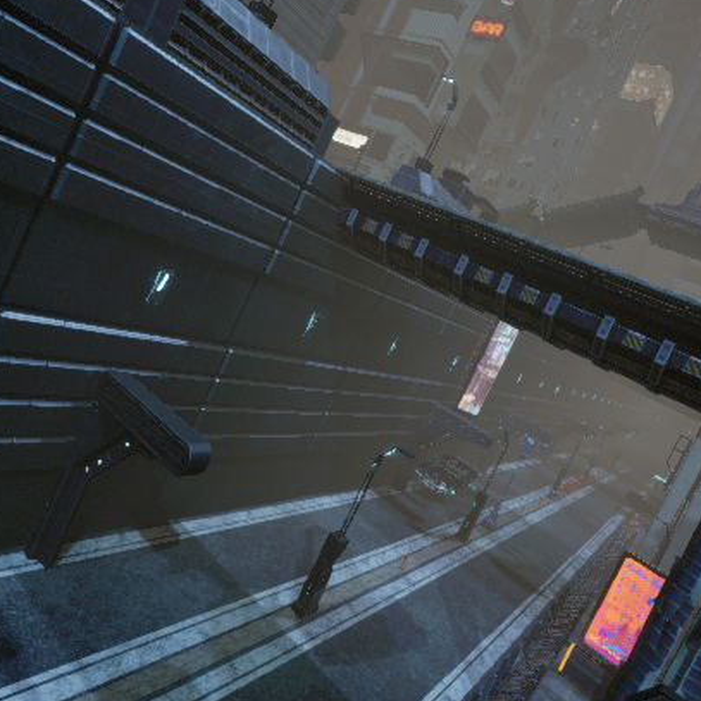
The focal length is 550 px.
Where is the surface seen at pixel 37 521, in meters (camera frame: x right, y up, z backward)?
(-7.57, -4.11, -14.56)

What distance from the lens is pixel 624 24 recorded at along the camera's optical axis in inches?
2279

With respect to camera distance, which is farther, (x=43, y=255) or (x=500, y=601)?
(x=500, y=601)

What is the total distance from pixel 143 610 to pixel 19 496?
13.0ft

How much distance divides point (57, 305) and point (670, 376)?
13.4 meters

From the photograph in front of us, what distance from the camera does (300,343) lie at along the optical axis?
742 inches

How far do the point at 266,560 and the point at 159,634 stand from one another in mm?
4872

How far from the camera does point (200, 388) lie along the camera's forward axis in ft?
53.0

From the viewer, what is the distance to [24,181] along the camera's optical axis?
1056 cm

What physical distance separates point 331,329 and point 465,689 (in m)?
11.8

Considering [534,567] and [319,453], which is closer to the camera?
[319,453]

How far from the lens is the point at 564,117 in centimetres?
5922

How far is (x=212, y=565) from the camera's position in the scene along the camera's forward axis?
1694 centimetres

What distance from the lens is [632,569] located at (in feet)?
103

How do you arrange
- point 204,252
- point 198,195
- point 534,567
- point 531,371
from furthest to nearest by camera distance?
point 531,371 → point 534,567 → point 204,252 → point 198,195

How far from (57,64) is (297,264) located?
796 centimetres

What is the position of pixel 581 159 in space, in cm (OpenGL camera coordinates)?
(2902, 2402, -6525)

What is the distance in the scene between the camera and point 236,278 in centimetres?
1553

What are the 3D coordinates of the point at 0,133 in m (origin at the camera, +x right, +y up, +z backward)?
(-6.11, 3.86, -10.14)

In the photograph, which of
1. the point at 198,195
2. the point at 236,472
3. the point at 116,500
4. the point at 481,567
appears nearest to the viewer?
the point at 198,195

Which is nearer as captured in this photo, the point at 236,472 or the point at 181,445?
the point at 181,445

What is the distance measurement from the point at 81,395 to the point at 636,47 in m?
74.9

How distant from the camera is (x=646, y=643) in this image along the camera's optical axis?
36.5 feet
